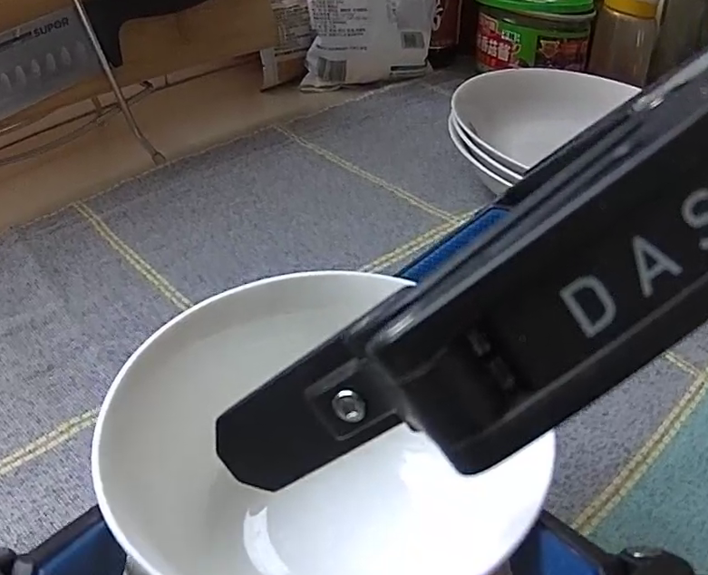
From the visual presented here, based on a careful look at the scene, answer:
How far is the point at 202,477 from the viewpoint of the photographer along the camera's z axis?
16.6 centimetres

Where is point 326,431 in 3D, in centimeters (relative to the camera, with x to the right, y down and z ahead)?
(-0.4, 2.3, 10.6)

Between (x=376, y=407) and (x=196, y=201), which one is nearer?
(x=376, y=407)

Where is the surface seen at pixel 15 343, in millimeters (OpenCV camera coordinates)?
(-151, 23, 275)

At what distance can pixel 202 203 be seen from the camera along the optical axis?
0.37 m

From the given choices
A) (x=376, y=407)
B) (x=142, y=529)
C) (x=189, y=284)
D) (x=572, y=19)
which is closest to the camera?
(x=376, y=407)

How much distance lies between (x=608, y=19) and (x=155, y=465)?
52.7cm

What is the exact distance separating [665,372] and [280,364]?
0.18m

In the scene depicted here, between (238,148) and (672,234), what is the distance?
1.267ft

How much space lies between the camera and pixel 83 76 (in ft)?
1.20

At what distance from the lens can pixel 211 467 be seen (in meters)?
0.17

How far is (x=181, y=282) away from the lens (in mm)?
315

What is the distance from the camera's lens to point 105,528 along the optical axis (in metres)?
0.12

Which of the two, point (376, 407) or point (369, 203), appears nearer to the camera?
point (376, 407)

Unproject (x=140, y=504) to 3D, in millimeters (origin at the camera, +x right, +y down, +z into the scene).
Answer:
(-48, 48, 141)

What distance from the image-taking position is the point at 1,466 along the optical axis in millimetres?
224

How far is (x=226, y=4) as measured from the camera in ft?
1.36

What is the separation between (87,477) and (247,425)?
5.68 inches

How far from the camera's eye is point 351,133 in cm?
44.5

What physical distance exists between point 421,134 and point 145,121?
0.20 meters

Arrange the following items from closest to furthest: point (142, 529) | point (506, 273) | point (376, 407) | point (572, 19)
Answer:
point (506, 273) → point (376, 407) → point (142, 529) → point (572, 19)

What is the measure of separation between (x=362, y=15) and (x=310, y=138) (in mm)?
123

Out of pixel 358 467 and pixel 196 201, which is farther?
pixel 196 201
